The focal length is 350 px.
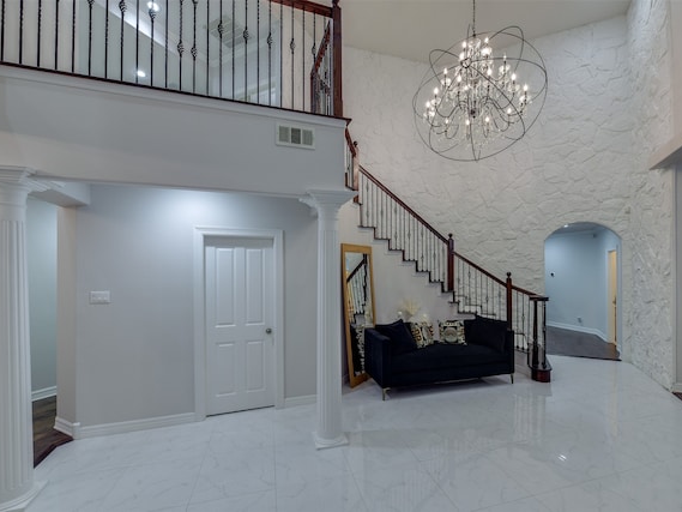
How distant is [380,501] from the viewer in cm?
240

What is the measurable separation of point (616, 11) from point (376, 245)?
5.94 metres

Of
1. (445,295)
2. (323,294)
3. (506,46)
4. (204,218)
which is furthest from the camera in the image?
(506,46)

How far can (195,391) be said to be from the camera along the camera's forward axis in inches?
146

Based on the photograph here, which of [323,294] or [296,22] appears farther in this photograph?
[296,22]

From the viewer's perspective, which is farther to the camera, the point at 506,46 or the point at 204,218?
the point at 506,46

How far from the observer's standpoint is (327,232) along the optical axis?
3118mm

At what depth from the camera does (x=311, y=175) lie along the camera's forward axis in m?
3.08

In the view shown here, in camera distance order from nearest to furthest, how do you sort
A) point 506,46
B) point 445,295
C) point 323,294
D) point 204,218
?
point 323,294, point 204,218, point 445,295, point 506,46

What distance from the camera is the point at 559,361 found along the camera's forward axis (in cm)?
579

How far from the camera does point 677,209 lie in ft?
13.9

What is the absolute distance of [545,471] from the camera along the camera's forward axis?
105 inches

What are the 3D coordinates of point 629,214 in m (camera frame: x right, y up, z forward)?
(4.94, 0.72, 5.75)

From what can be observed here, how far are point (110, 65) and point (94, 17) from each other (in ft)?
2.69

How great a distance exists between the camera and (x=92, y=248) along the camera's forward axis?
3.45 metres

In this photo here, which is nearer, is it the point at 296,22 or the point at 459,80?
the point at 459,80

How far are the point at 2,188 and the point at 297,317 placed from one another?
2685 mm

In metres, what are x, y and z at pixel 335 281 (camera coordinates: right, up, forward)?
(-0.05, -0.23, 3.16)

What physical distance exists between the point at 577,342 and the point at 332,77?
752 cm

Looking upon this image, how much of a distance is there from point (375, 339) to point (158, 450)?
2489mm

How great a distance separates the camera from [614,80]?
5.97 metres

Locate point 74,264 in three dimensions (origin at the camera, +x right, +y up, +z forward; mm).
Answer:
(-2524, -80, 3403)

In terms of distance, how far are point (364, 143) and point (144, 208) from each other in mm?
4426
